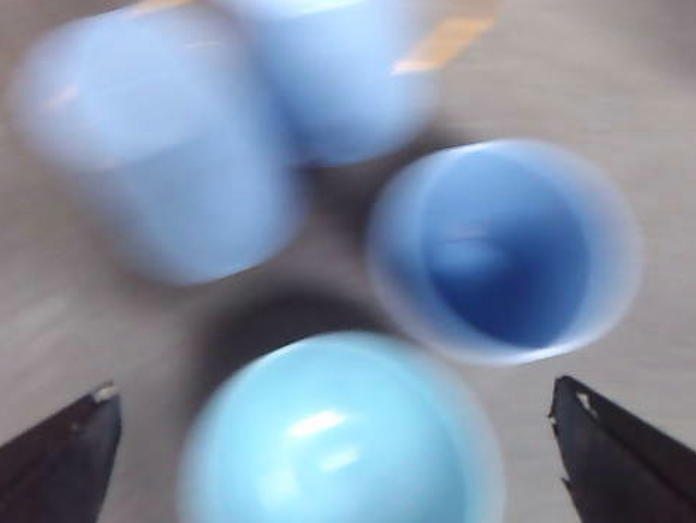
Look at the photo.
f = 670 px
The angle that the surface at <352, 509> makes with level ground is 15 degrees.
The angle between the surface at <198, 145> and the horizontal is 80 degrees.
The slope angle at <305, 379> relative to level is 62 degrees.
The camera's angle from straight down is 12 degrees.
